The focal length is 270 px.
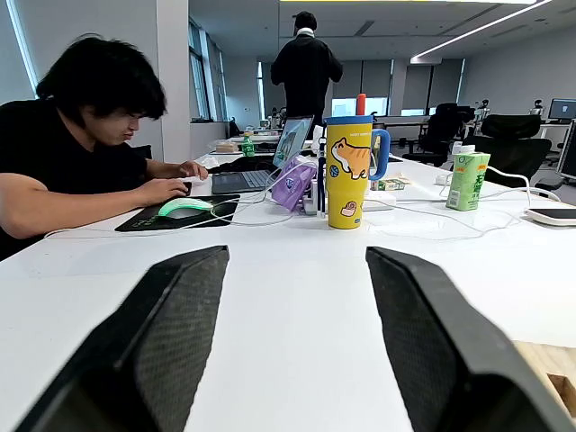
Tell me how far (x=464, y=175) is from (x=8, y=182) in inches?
37.38

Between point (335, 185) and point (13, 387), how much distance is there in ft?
1.603

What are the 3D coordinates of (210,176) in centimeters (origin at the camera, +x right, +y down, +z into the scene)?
(-34.5, -24.2, 112.4)

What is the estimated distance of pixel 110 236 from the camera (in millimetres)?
551

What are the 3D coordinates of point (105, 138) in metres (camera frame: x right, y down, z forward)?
(-0.489, -0.253, 0.710)

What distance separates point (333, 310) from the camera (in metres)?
0.308

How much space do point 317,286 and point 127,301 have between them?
0.306 meters

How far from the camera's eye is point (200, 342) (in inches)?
3.02

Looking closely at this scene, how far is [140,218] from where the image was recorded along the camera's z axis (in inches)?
25.67

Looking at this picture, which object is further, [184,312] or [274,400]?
[274,400]

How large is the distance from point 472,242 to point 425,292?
492mm

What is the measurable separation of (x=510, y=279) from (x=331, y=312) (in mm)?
251

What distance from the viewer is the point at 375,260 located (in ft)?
0.297

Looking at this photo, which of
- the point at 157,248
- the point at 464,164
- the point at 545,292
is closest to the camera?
the point at 545,292

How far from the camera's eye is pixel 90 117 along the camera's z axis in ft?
2.199

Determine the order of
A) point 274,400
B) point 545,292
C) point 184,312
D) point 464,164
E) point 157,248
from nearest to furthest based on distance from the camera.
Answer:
point 184,312 < point 274,400 < point 545,292 < point 157,248 < point 464,164

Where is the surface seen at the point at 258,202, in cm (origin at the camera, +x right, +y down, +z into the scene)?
(-9.6, -9.0, 74.9)

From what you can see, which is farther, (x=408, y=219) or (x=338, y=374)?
(x=408, y=219)

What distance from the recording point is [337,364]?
0.783 ft

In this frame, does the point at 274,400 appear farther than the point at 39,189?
No

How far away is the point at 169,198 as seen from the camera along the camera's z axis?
78.7 centimetres

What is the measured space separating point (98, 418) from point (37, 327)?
0.351 meters

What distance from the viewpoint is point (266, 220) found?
0.609m
